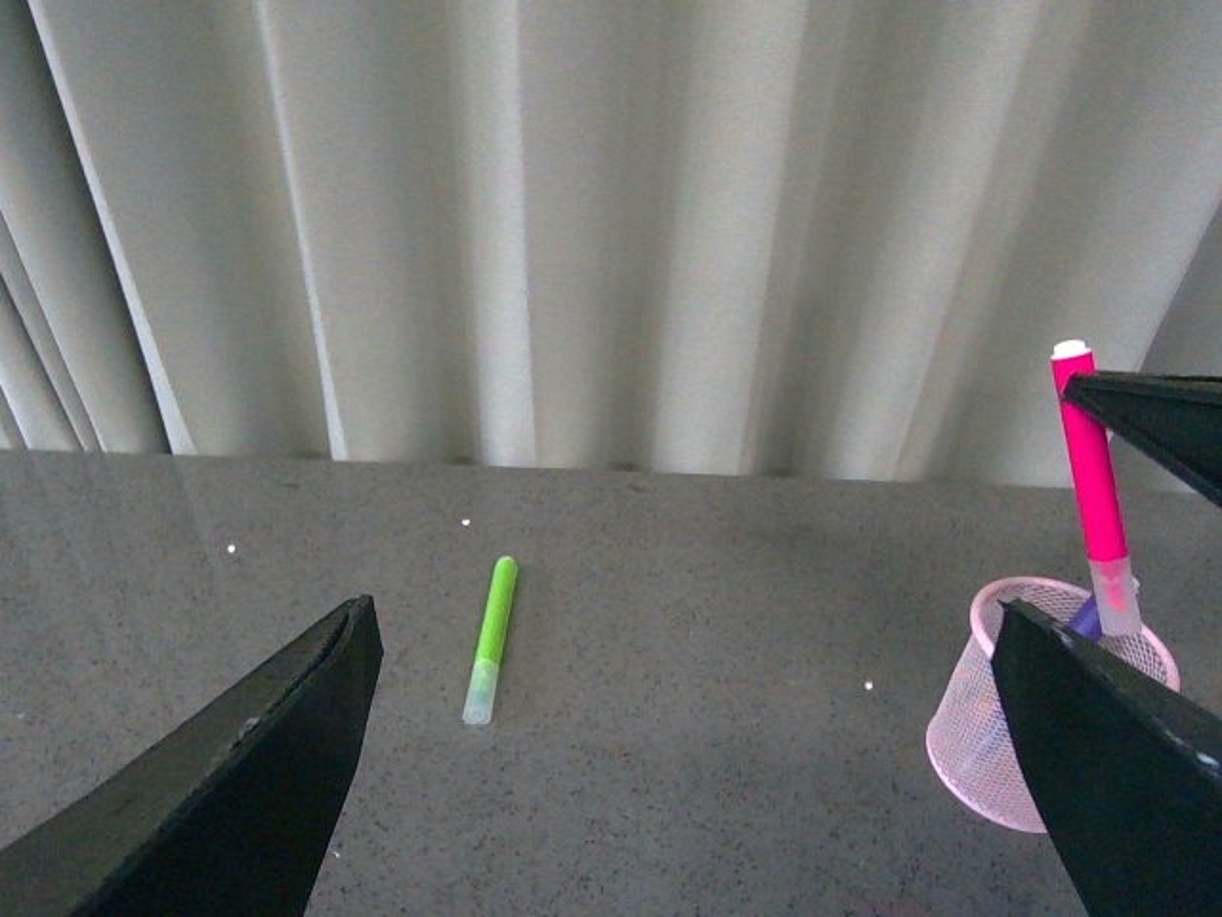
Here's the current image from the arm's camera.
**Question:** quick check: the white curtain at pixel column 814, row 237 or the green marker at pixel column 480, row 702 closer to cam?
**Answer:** green marker

